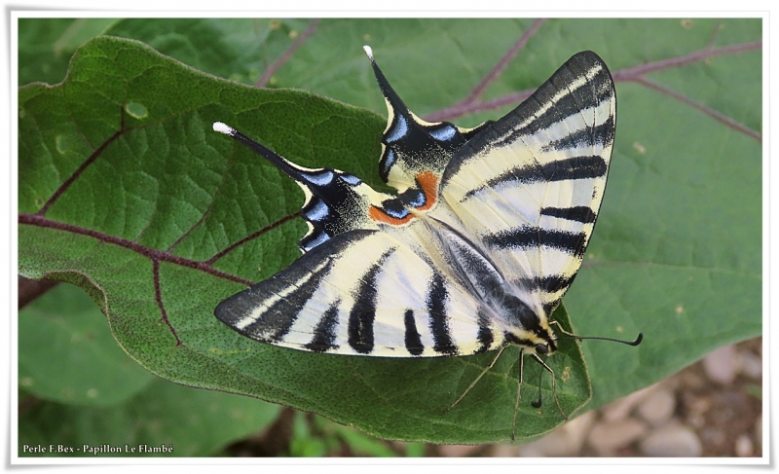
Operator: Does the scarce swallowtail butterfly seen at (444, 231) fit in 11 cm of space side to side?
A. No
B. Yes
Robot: B
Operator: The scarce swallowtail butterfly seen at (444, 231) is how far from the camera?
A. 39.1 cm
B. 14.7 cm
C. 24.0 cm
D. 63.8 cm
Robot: B
